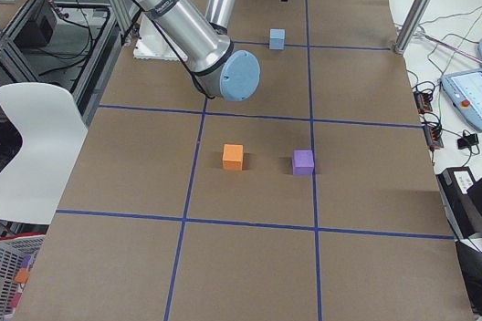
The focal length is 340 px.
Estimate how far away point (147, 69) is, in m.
1.374
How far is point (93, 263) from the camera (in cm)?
94.6
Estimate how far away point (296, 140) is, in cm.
118.3
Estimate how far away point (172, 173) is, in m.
1.109
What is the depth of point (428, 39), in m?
1.635
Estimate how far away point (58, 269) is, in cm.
93.6
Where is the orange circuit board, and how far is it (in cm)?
(433, 133), 127.6 cm
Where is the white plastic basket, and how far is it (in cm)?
(8, 261), 166.0 cm
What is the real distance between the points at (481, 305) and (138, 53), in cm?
145.8
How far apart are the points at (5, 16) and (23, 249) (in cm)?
115.0
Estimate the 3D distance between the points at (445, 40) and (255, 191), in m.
1.253
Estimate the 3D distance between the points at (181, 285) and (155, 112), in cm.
61.1
